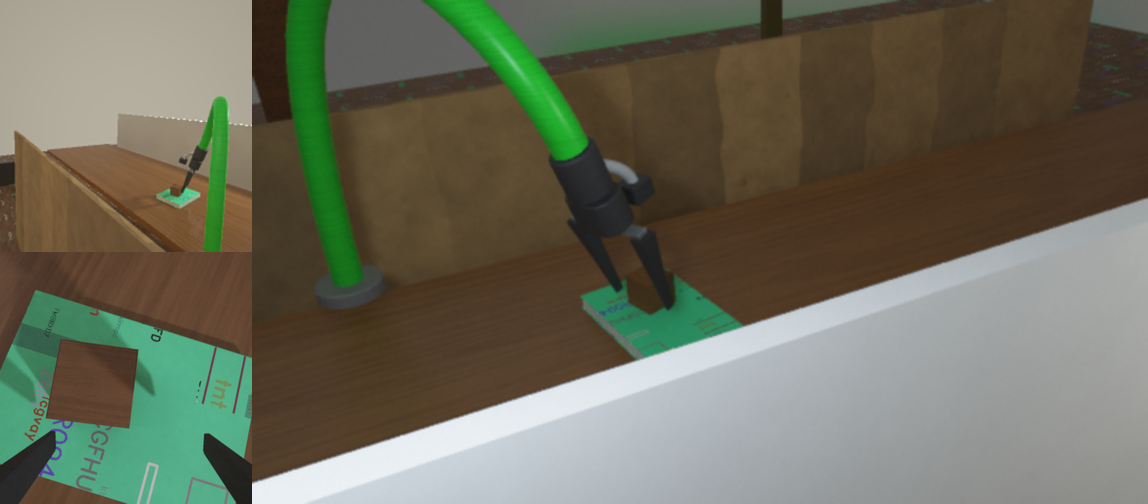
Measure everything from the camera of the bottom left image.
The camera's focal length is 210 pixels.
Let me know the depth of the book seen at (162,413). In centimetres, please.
15.2
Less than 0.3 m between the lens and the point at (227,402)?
Yes
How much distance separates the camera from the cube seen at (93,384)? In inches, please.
4.3
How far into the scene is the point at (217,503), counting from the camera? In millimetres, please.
142
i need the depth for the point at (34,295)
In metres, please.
0.164
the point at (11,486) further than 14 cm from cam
No
